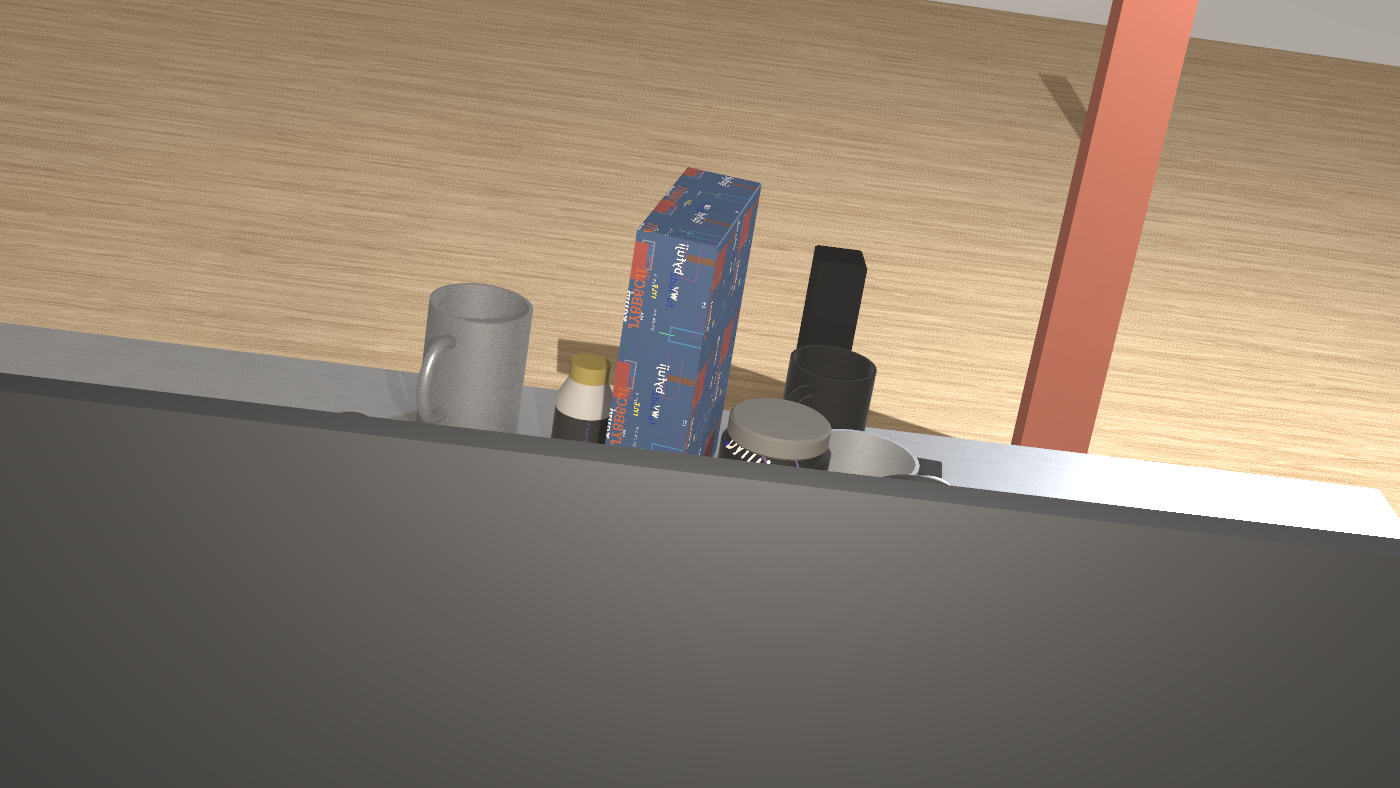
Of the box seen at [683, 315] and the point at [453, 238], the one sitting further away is the point at [453, 238].
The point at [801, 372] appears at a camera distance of one hundred seventy-nine centimetres.
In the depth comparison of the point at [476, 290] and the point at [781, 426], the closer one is the point at [781, 426].
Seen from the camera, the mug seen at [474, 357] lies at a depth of one hundred seventy-one centimetres.
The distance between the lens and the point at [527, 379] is three hundred forty-eight centimetres.
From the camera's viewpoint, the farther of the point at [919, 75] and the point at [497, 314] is the point at [919, 75].
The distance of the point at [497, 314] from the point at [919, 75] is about three hundred seventy-eight centimetres.
